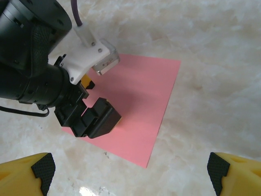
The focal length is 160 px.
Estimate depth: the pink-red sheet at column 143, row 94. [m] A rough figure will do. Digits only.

0.30

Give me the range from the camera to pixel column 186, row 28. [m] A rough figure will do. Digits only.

0.32

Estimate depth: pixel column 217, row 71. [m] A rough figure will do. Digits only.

0.26

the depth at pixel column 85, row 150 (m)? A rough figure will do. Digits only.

0.30

